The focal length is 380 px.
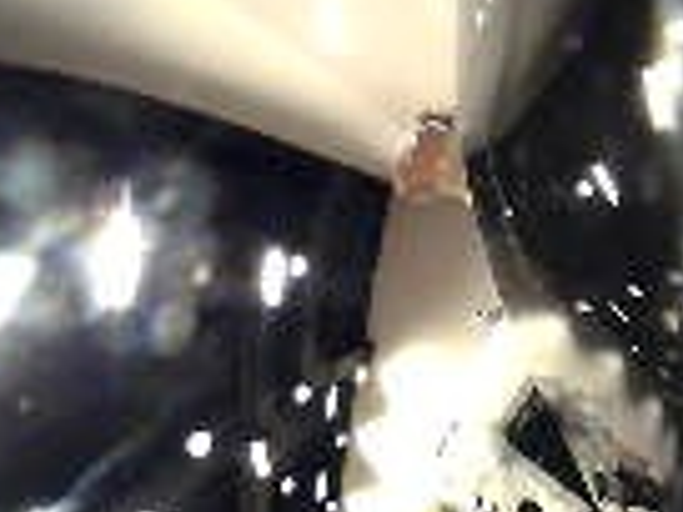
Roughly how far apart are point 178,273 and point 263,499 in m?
3.164

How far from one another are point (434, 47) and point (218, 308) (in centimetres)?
316.6

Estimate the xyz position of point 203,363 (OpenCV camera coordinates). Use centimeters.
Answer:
(-141.1, 102.9, 366.0)

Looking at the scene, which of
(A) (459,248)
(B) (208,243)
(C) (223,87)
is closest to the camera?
(C) (223,87)

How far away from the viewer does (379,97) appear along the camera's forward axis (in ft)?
6.978

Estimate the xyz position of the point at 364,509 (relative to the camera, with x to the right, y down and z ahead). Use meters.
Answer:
(0.217, 3.910, 5.064)

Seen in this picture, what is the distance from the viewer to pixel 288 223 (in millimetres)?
4481

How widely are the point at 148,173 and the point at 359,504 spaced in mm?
5326

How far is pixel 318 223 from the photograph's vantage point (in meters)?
4.866

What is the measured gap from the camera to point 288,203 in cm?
444.3

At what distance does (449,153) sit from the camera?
196.7 cm

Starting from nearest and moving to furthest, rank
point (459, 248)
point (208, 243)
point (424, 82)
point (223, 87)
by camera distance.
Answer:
1. point (424, 82)
2. point (223, 87)
3. point (208, 243)
4. point (459, 248)

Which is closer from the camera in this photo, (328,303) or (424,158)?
(424,158)

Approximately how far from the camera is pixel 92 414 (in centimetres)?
274.3

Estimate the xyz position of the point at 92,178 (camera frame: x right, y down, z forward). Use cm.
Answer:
(-190.9, -64.9, 271.1)

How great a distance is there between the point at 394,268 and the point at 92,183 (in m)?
4.172

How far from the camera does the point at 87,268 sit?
2.735m

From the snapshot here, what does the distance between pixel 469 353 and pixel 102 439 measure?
13.911 feet

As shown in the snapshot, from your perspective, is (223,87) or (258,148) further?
(258,148)

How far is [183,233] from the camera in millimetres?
3417

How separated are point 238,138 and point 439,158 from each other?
2.445 meters

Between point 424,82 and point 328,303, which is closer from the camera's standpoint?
point 424,82

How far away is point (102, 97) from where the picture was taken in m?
2.667
